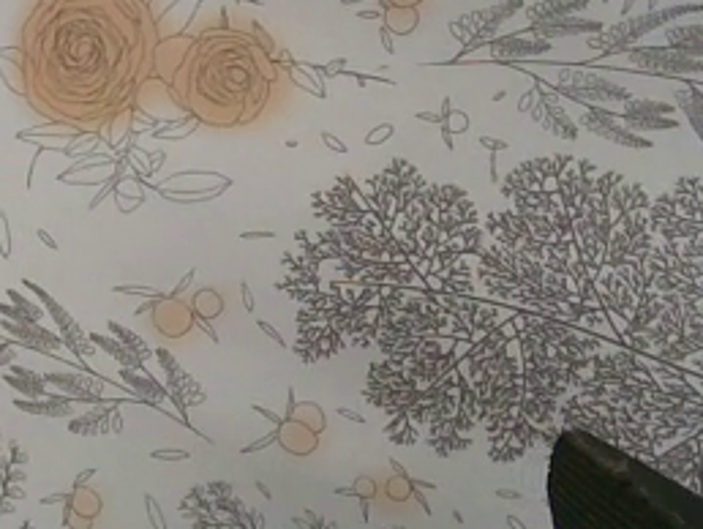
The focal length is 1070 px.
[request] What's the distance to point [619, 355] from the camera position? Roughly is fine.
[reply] That's 28 centimetres.
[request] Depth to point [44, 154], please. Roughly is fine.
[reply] It's roughly 30 centimetres from the lens.
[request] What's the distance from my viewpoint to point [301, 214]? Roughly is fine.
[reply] The depth is 29 centimetres.
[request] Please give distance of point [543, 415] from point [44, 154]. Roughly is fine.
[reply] 15 centimetres
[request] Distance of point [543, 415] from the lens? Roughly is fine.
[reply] Estimated at 28 centimetres.
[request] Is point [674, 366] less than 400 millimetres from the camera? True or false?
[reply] true
